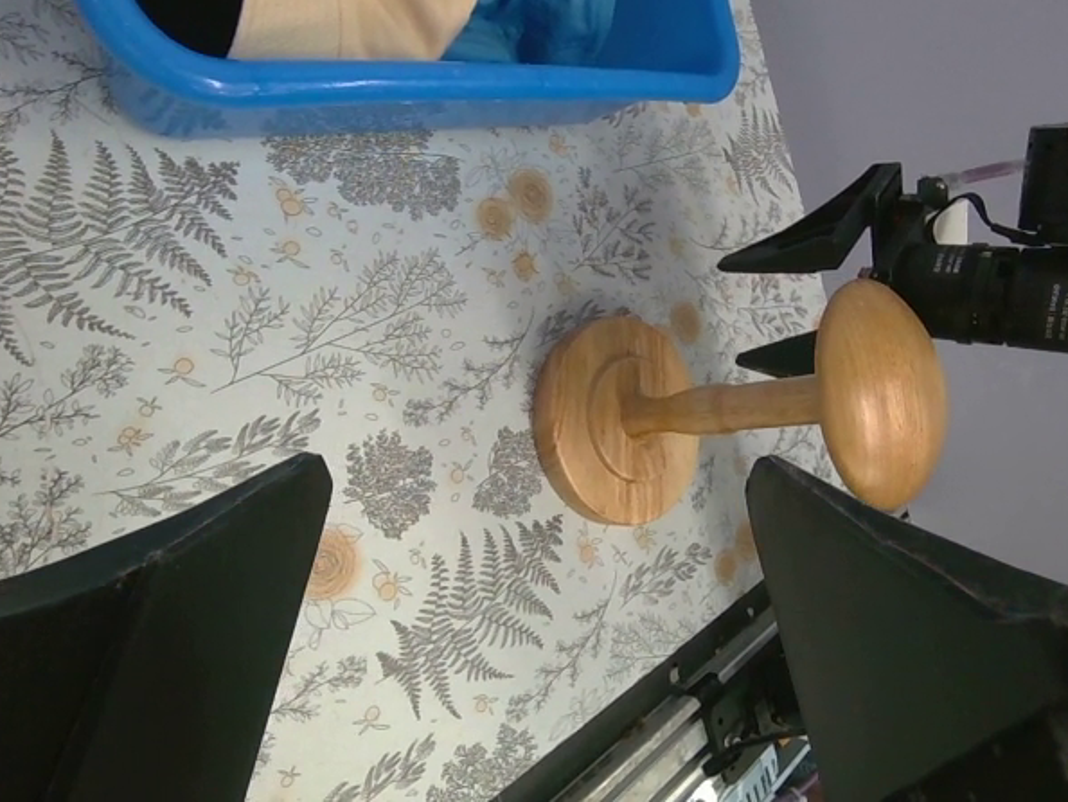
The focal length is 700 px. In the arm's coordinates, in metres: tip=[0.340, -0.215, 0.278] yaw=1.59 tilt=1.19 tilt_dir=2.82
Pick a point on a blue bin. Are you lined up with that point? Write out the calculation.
Blue bin: pixel (669, 51)
Going straight down, the gripper lands at: (201, 494)
Offset right in the image ≈ 0.253 m
Offset up in the image ≈ 0.312 m
Image right, in the arm's axes = (cos(yaw), sin(yaw)) = (cos(1.59), sin(1.59)) = (-0.019, 1.000)
Image up, in the arm's axes = (-sin(yaw), cos(yaw)) = (-1.000, -0.019)
Move = offset right × image right + offset up × image up = 0.253 × (-0.019, 1.000) + 0.312 × (-1.000, -0.019) = (-0.317, 0.247) m
New position = tip + move = (0.340, -0.215) + (-0.317, 0.247) = (0.023, 0.032) m
Length of the move = √((-0.317)² + 0.247²) = 0.402 m
Lined up (within 0.02 m)? 0.402 ≥ 0.02, so no
